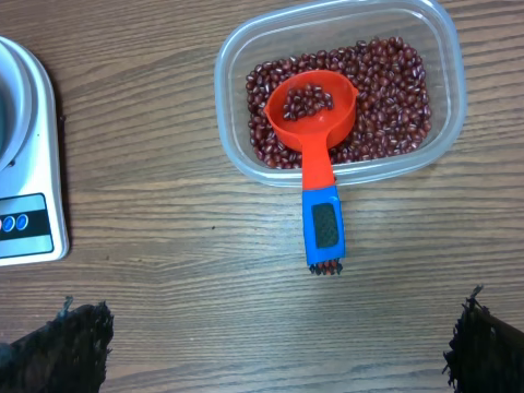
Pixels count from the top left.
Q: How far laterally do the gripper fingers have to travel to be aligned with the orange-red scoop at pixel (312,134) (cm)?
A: Right: 1.6 centimetres.
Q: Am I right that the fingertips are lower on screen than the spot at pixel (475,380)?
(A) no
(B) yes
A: A
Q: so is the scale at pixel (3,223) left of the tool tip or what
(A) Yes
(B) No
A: A
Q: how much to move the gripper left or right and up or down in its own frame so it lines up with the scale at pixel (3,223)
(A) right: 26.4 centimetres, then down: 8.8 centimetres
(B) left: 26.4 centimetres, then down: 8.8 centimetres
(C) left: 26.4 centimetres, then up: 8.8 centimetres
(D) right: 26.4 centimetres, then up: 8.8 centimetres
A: B
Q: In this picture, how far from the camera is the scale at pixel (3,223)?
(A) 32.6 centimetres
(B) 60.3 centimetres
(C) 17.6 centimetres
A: A
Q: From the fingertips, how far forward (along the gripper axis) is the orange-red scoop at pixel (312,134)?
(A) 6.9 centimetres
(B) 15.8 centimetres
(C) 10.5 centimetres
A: B
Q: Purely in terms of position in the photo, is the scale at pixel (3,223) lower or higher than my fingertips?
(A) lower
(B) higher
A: B
